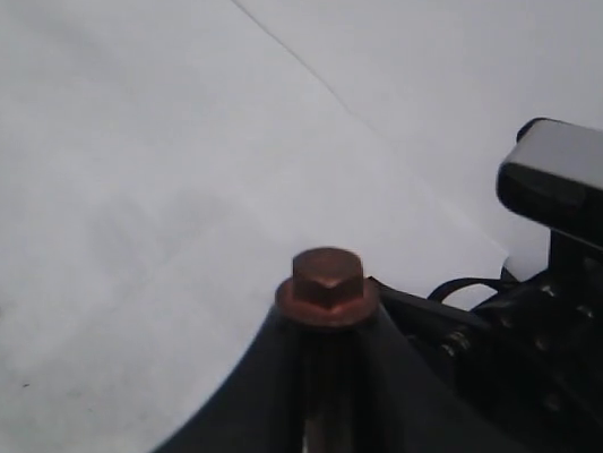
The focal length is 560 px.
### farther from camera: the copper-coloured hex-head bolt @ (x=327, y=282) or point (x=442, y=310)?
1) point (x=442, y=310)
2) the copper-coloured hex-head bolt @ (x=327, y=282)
1

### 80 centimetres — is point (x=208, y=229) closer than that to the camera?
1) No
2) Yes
2

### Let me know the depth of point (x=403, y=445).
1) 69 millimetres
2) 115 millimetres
1

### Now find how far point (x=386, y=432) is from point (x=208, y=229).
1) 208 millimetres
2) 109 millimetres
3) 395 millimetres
3

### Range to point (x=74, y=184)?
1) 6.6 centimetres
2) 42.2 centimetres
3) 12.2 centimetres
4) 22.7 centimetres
2

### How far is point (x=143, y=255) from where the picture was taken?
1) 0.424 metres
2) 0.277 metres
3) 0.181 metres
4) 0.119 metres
1

